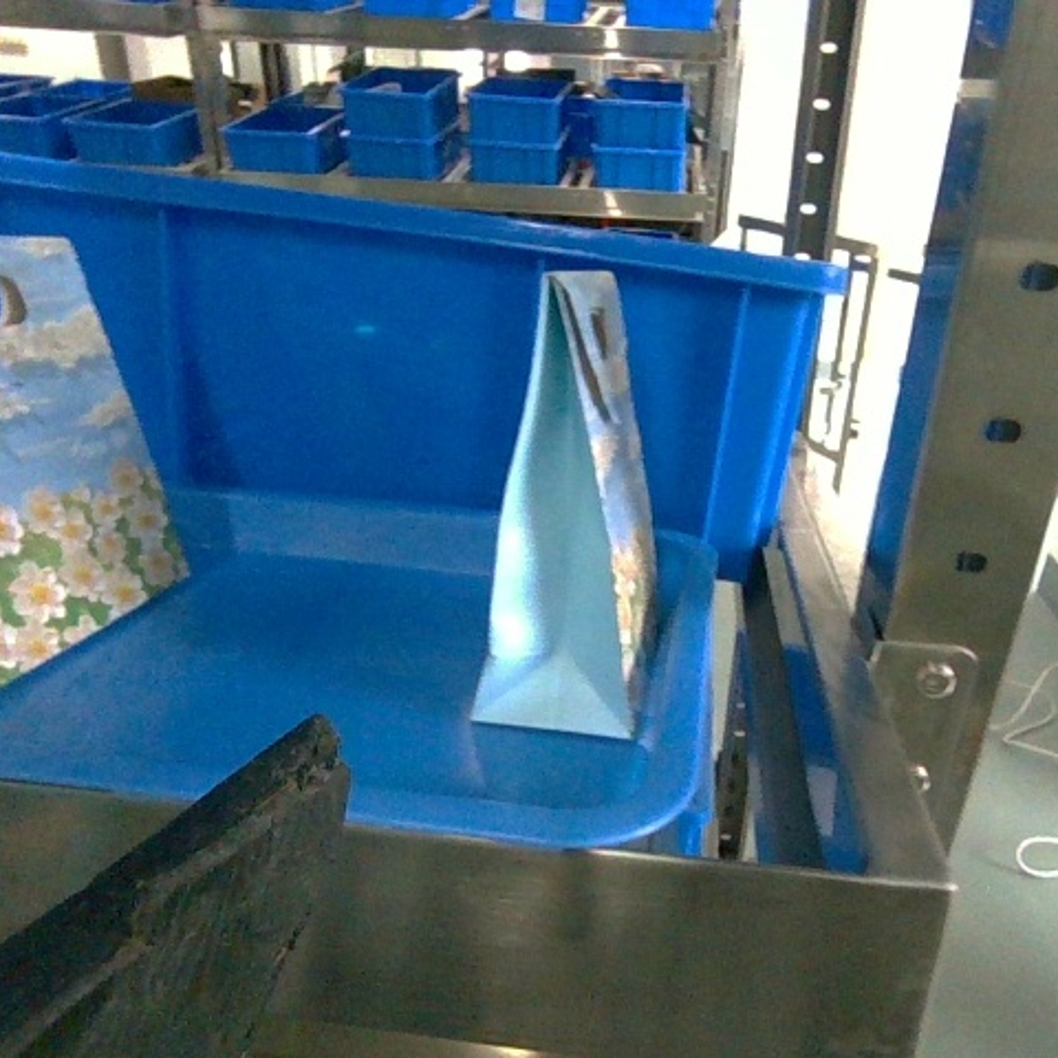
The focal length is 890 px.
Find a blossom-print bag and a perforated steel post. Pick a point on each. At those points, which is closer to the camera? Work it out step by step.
Blossom-print bag: pixel (16, 472), depth ≈ 32.3 cm
Perforated steel post: pixel (1008, 331), depth ≈ 27.2 cm
Compare the depths: 27.2 < 32.3
Closer: perforated steel post
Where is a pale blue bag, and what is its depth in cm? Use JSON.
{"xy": [569, 532], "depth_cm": 29.6}
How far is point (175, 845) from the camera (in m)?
0.076
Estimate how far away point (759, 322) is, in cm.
42.5
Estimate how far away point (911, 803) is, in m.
0.245
